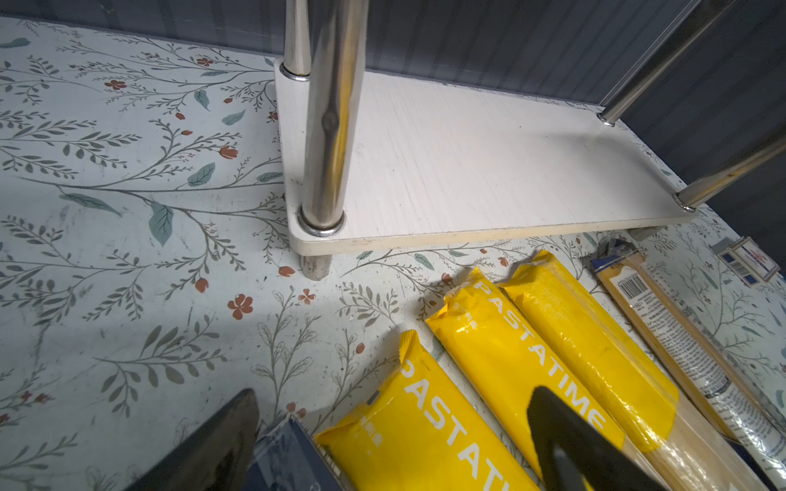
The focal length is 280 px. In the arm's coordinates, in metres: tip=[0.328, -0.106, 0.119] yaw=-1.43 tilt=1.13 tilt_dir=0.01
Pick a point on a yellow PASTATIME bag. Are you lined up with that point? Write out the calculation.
Yellow PASTATIME bag: at (506, 359)
Where the gripper would land if lowered straight down: (352, 431)
Error right in the picture ~ 0.110 m
Error up in the picture ~ 0.045 m
Picture right, in the arm's axes = (cos(yaw), sin(yaw)) = (cos(-1.43), sin(-1.43)) = (0.140, -0.990)
Picture up, in the arm's axes = (-sin(yaw), cos(yaw)) = (0.990, 0.140)
Move = error right * picture right + error up * picture up = 0.110 * (0.140, -0.990) + 0.045 * (0.990, 0.140) = (0.060, -0.103) m
New position = tip + move = (0.328, -0.106) + (0.060, -0.103) = (0.388, -0.209) m
Length of the move = sqrt(0.060**2 + (-0.103)**2) = 0.119 m
Lined up (within 0.02 m)? 0.119 >= 0.02, so no
